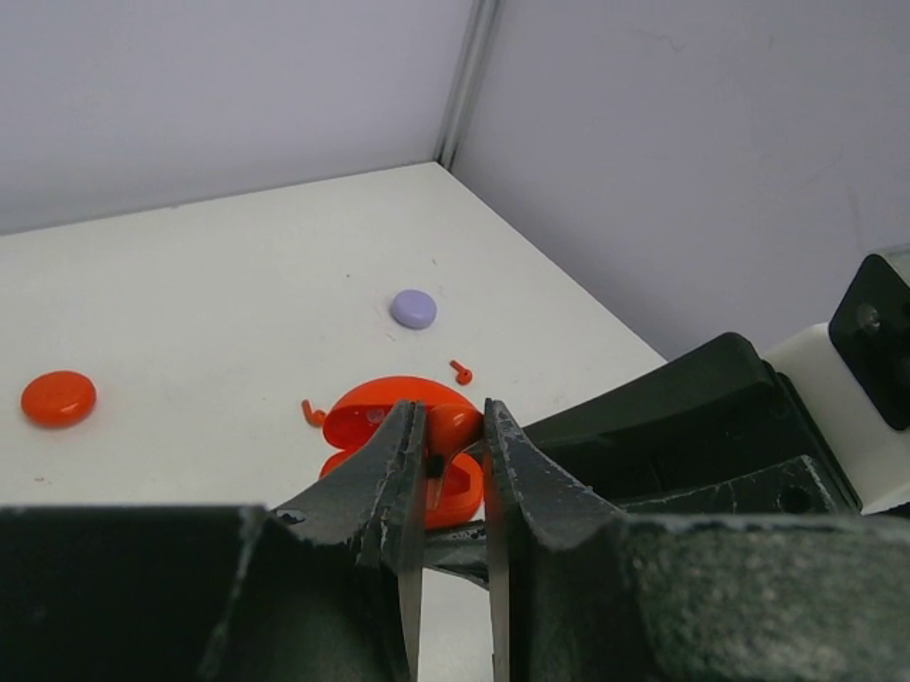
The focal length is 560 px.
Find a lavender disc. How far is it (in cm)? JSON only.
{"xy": [414, 309], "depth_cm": 60.7}
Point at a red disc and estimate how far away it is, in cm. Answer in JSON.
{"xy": [59, 398], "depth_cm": 42.9}
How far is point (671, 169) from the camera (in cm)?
65.0
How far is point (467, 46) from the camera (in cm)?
78.2
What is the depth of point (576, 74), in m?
0.70
